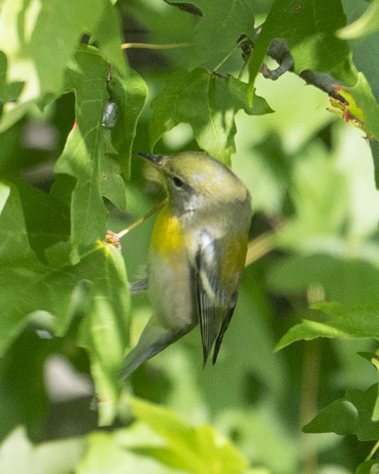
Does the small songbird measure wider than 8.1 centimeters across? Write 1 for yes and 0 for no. 0
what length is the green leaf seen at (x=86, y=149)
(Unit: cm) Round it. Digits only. 7
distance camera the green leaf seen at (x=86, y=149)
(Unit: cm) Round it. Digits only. 36
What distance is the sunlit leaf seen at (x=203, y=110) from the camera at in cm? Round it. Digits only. 40
